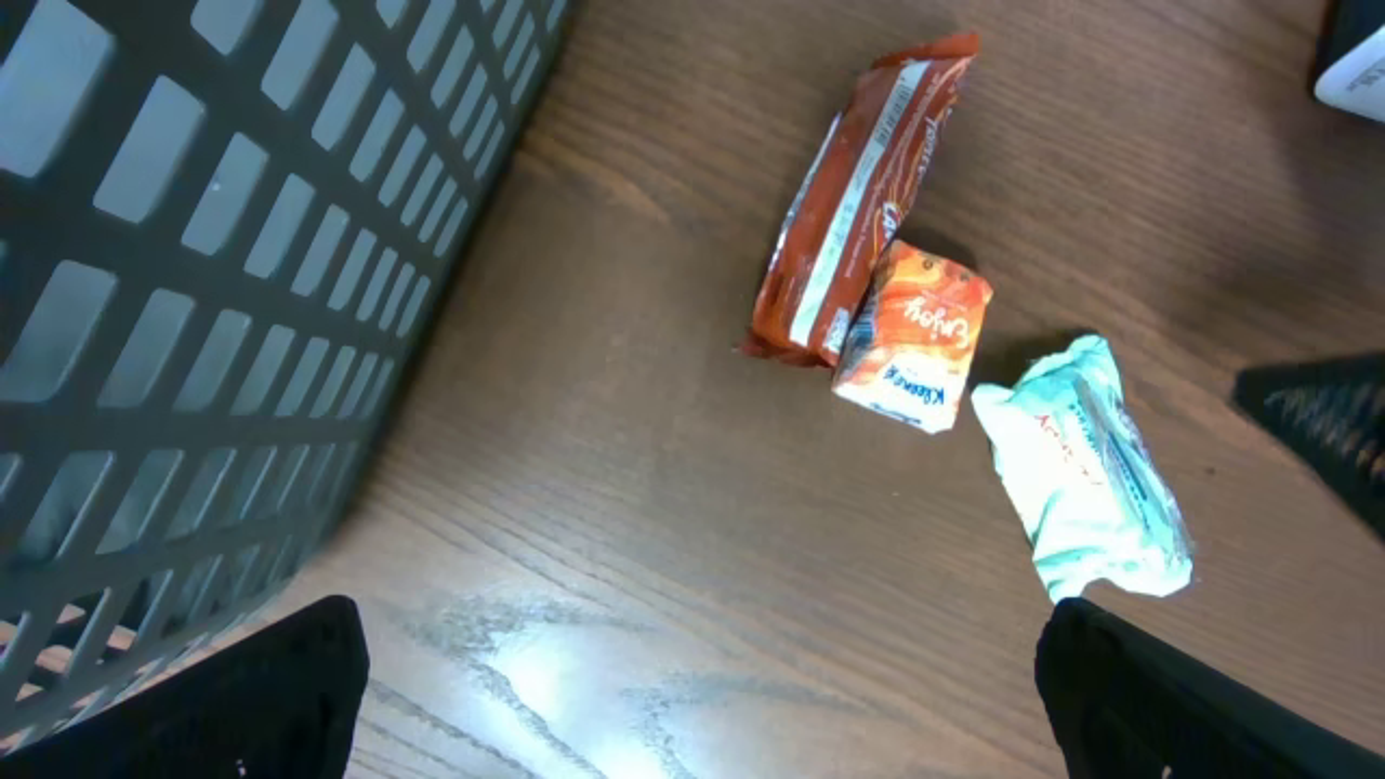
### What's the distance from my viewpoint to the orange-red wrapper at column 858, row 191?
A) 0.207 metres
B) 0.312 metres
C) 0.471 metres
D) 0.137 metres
B

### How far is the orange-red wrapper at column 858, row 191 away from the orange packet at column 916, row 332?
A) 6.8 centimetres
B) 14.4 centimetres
A

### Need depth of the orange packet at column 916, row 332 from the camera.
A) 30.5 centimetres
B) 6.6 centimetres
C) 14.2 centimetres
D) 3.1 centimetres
A

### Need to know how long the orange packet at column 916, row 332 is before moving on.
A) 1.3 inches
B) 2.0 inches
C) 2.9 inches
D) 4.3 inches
C

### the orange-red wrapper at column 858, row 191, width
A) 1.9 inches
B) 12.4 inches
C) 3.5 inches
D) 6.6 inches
A

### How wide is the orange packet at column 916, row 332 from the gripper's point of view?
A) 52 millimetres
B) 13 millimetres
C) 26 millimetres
A

